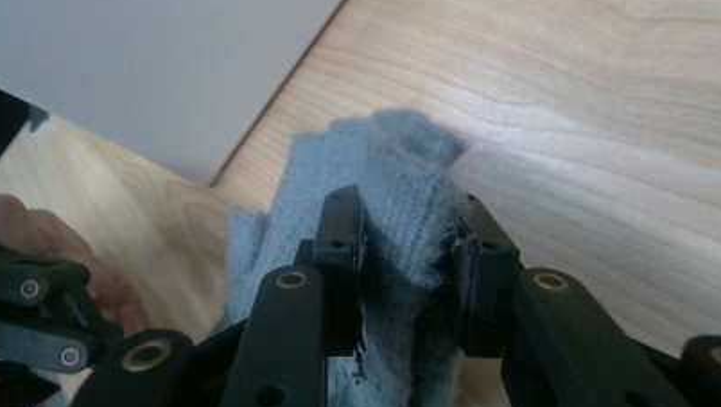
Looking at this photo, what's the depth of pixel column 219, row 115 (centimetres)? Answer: 21 cm
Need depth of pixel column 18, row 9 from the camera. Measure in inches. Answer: 5 in
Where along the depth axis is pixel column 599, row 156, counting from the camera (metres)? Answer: 0.14 m
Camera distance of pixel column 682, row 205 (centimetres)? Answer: 12 cm
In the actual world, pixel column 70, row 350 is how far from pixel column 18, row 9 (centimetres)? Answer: 12 cm
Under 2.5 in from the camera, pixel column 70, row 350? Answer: no
